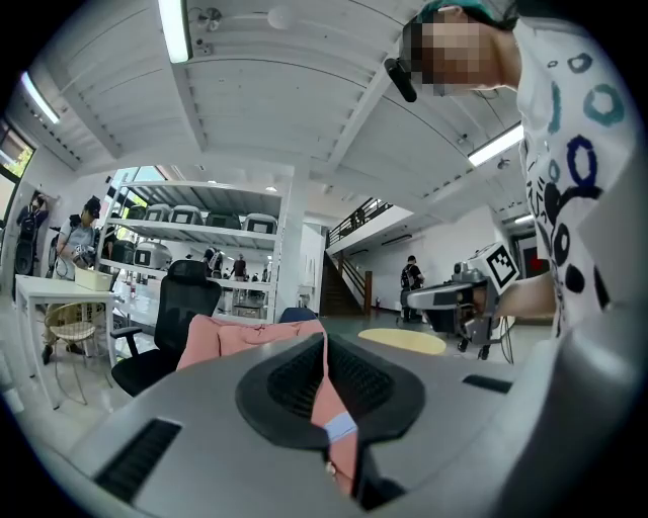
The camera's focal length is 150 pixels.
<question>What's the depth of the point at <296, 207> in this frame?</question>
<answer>1.83 m.</answer>
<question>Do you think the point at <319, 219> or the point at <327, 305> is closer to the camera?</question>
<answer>The point at <327, 305>.</answer>
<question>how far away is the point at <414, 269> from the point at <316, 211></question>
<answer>5.96 m.</answer>
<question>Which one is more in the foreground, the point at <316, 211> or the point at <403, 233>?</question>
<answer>The point at <403, 233>.</answer>
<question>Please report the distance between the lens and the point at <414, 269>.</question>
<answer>3.17 m.</answer>
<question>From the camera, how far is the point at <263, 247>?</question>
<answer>1.65 m.</answer>
